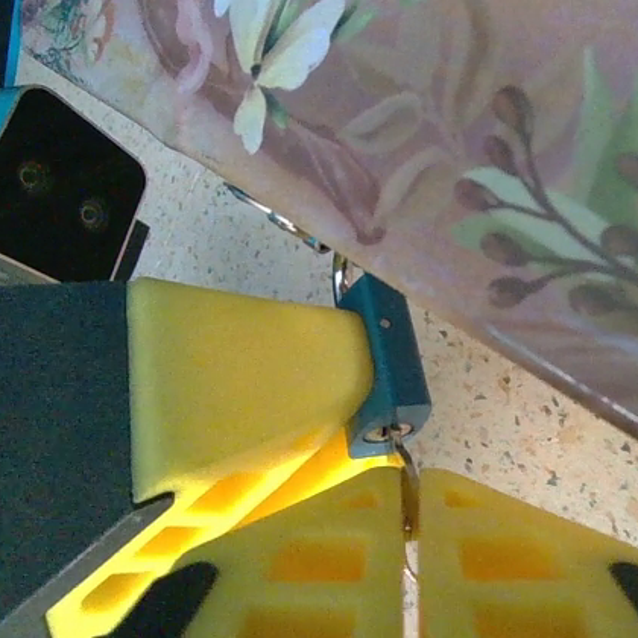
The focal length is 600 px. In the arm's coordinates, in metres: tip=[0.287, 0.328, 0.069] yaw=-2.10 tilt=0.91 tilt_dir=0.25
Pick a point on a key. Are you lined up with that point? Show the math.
Key: pixel (407, 494)
Going straight down, the gripper lands at: (581, 454)
Error right in the image ≈ 0.007 m (as if seen from straight overhead; perspective puts the point's pixel left of the landing spot)
Error up in the image ≈ 0.003 m
Image right, in the arm's axes = (cos(yaw), sin(yaw)) = (cos(-2.10), sin(-2.10)) = (-0.505, -0.863)
Image up, in the arm's axes = (-sin(yaw), cos(yaw)) = (0.863, -0.505)
Move = error right · image right + error up · image up = 0.007 · (-0.505, -0.863) + 0.003 · (0.863, -0.505) = (-0.001, -0.008) m
Target = tip + move = (0.287, 0.328) + (-0.001, -0.008) = (0.286, 0.320) m
Distance to move = √((-0.001)² + (-0.008)²) = 0.008 m
Lined up (within 0.02 m)? 0.008 < 0.02, so yes
